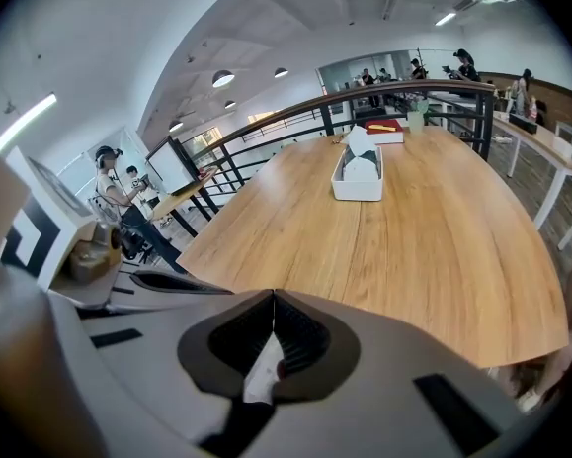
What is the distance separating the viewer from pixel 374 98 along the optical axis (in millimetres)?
3550

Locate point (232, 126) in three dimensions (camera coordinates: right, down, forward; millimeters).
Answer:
(-2277, -4428, 5371)

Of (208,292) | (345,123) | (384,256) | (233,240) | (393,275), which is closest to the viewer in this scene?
(208,292)

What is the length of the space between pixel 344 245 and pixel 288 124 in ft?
22.359

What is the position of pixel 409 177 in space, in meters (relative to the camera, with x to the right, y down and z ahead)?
(0.352, -0.139, 0.343)

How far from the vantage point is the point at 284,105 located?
4694mm

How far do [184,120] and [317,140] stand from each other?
18.727 ft

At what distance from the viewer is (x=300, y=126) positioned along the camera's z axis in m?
5.244

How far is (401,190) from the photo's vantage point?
1.065 ft

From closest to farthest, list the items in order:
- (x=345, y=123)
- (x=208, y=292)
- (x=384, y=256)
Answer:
(x=208, y=292) → (x=384, y=256) → (x=345, y=123)

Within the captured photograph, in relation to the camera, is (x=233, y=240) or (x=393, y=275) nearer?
(x=393, y=275)

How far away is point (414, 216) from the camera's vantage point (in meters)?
0.265

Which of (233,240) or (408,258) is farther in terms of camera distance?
(233,240)

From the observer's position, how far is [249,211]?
0.506 meters

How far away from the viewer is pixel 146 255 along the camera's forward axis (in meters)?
2.146

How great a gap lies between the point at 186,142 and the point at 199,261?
20.035 feet

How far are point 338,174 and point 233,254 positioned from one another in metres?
0.363

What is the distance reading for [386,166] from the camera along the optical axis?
1.361ft

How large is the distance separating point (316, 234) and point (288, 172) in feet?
1.286

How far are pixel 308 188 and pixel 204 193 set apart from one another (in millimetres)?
1408

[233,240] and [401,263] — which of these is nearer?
[401,263]

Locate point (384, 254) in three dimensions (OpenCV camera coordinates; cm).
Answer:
(17.7, 4.8, 24.3)

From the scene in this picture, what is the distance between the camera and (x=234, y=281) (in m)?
0.319
